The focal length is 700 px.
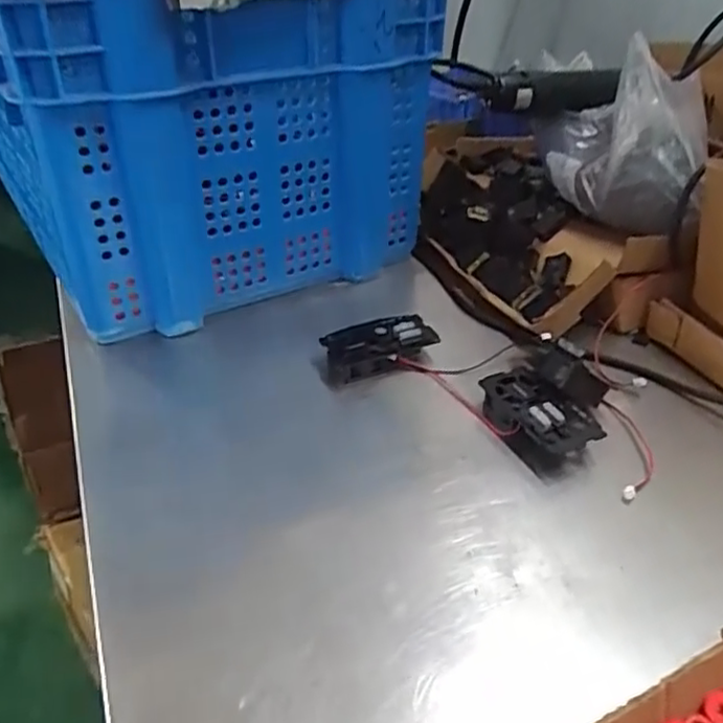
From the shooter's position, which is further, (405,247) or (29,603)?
(29,603)

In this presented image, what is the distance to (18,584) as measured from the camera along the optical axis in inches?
55.32

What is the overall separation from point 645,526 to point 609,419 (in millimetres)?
93

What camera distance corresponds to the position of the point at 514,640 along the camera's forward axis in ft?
1.278

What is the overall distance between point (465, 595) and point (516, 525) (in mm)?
64

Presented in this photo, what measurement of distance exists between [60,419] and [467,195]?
2.382 ft

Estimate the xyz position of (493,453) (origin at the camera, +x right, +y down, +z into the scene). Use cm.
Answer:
(9.6, 6.7, 50.3)

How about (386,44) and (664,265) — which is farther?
(664,265)

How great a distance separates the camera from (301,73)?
542 millimetres

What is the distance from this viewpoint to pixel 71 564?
3.521 feet

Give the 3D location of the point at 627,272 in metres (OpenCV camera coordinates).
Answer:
(0.229, -0.077, 0.590)

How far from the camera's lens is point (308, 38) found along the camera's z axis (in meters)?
0.508

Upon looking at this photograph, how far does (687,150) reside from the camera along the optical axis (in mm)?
563

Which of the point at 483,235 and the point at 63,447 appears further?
the point at 63,447

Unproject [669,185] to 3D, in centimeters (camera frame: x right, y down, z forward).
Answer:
(26.3, -15.0, 58.4)

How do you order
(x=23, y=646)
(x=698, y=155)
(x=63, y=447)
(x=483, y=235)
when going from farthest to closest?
(x=23, y=646) → (x=63, y=447) → (x=483, y=235) → (x=698, y=155)

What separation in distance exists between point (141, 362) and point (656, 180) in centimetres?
47.6

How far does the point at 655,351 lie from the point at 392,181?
287mm

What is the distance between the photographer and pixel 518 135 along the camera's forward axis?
78.1cm

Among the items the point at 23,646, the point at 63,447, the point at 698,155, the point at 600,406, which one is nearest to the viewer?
the point at 600,406

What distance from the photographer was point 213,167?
59.8 cm

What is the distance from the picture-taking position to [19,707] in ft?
3.716

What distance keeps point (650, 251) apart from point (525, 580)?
1.024 feet
